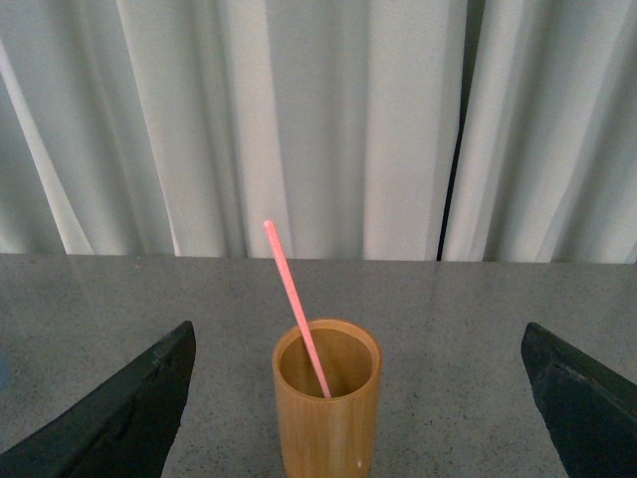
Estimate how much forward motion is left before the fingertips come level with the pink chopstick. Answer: 18.8 cm
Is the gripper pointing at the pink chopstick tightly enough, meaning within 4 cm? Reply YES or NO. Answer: NO
